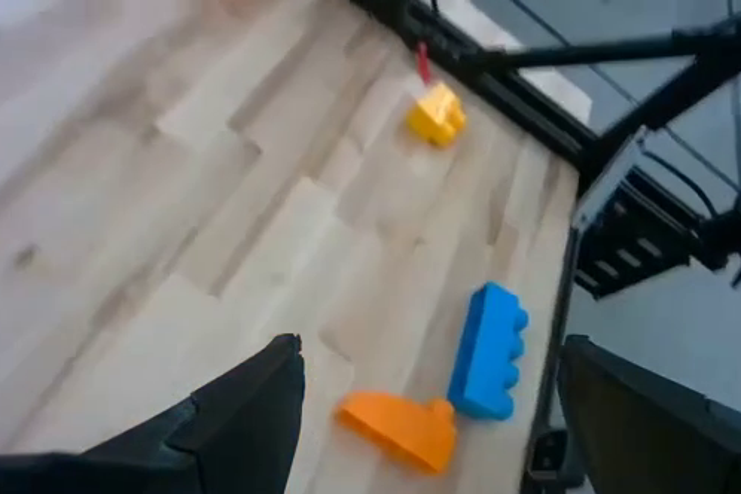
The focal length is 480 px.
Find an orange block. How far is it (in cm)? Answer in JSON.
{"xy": [406, 426], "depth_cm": 38.4}
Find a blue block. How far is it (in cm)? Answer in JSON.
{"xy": [490, 347], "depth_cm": 45.7}
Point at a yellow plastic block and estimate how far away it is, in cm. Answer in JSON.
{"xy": [436, 116], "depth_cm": 55.4}
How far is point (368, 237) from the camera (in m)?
0.480
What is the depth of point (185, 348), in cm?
36.3
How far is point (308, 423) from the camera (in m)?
0.382
